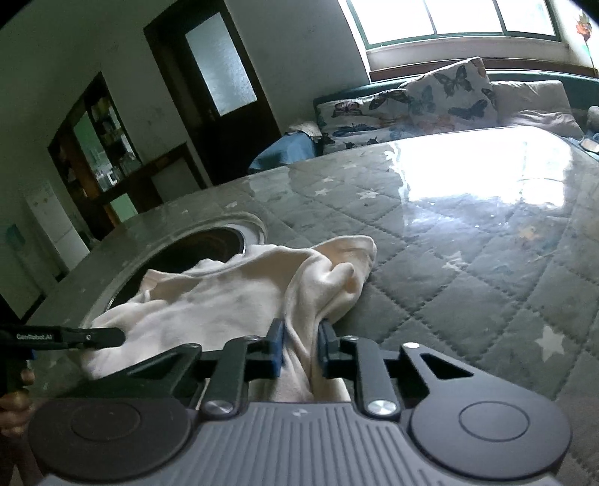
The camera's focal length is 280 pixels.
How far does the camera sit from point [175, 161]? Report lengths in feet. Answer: about 7.9 feet
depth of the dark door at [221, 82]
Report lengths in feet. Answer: about 7.1 feet
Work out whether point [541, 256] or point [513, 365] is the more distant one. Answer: point [541, 256]
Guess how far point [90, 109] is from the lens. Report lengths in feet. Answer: about 7.3 feet
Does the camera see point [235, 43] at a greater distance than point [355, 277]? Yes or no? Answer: yes
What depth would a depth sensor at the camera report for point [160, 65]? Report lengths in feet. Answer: about 6.0 feet
